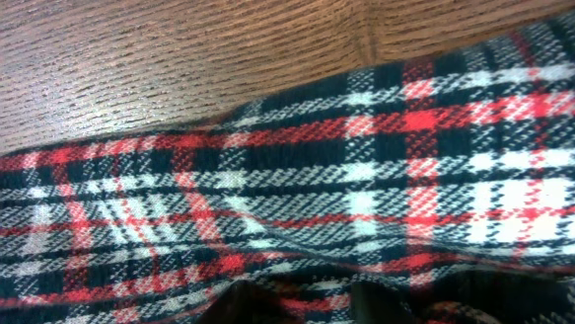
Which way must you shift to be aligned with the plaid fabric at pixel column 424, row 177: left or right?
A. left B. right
B. right

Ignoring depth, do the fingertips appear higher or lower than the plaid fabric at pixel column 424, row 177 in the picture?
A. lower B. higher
A. lower

